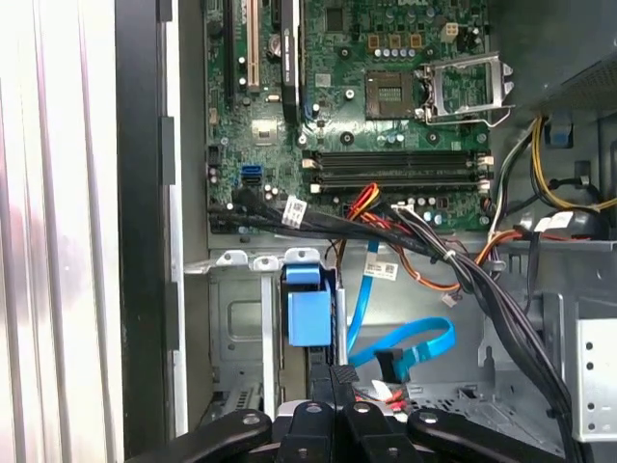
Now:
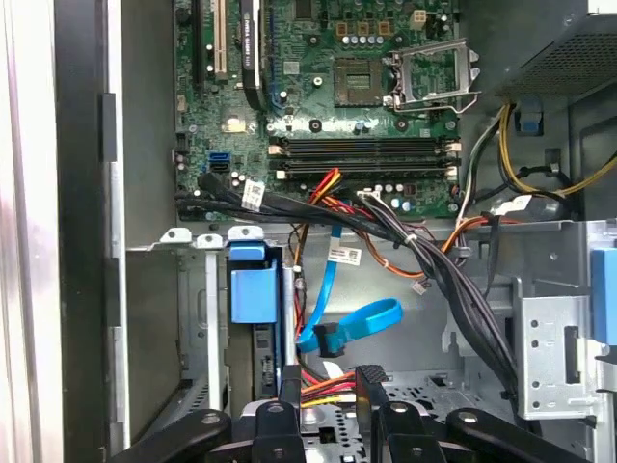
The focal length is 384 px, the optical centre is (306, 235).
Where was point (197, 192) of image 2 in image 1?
[229, 205]
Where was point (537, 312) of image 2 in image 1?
[592, 334]
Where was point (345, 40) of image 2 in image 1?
[377, 52]
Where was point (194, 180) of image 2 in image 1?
[226, 193]
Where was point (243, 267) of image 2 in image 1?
[298, 289]
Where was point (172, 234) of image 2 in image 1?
[228, 257]
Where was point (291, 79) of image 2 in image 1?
[323, 92]
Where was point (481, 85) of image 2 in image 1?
[515, 99]
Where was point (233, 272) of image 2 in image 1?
[290, 295]
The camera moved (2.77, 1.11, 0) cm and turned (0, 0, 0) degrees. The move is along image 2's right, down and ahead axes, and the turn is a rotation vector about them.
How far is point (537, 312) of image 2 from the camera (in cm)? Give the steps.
Match in image 1: (592, 334)
Lens distortion: small
Without the rotation = (592, 334) rotated by (0, 0, 0) degrees = (592, 334)
Disparity in x = 592 − 537 = 55 px
Pixels from centre = 592 − 306 = 286 px
Depth = (focal length × move right − pixels from centre × move ahead) ÷ disparity = (384 × 2.77 − 286 × 0) ÷ 55 = (1063.68 − 0) ÷ 55 = 1063.68 ÷ 55 = 19.3 cm
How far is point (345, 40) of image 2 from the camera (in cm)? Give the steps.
Match in image 1: (377, 52)
Lens distortion: small
Without the rotation = (377, 52) rotated by (0, 0, 0) degrees = (377, 52)
Disparity in x = 377 − 345 = 32 px
Pixels from centre = 377 − 306 = 71 px
Depth = (focal length × move right − pixels from centre × move ahead) ÷ disparity = (384 × 2.77 − 71 × 0) ÷ 32 = (1063.68 − 0) ÷ 32 = 1063.68 ÷ 32 = 33.2 cm
